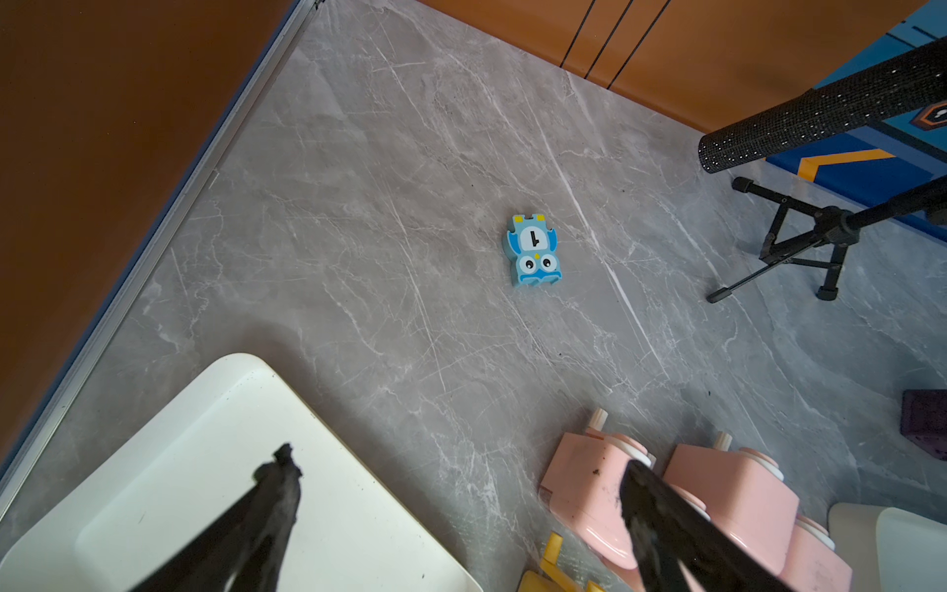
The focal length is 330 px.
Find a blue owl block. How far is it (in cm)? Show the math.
Pixel: (530, 243)
Edges: (527, 218), (535, 285)
Size in the image = √((535 - 527)² + (285 - 218)²) = 67 px
Real size ≈ 6.7 cm
Distance = focal length × real size / size in the image = 330 × 6.7 / 67 = 33.0 cm
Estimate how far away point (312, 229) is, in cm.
32.2
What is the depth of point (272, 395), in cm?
27.8
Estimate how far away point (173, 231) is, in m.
0.300
